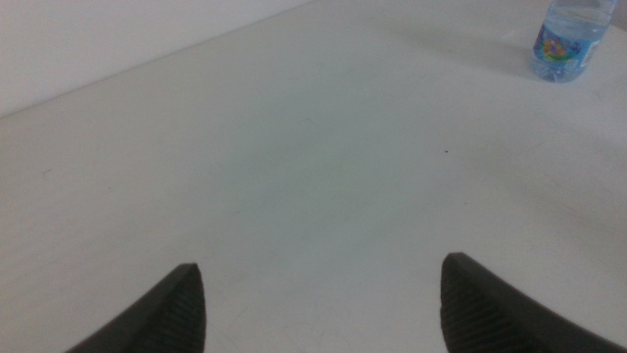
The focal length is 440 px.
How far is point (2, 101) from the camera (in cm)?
51.8
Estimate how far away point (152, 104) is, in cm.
53.7
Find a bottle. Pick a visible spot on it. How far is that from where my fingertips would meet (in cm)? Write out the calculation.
Where the fingertips would meet: at (328, 291), depth ≈ 11.9 cm
Bottle: at (575, 25), depth ≈ 47.1 cm
Forward = object depth − fingertip depth = 47.1 − 11.9 = 35.2 cm
Right of the fingertips ≈ 27.3 cm
Down from the fingertips ≈ -19.1 cm
Distance = √(forward² + right² + down²) = √(35.2² + 27.3² + (-19.1)²) = 48.5 cm
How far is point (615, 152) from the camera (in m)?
0.45
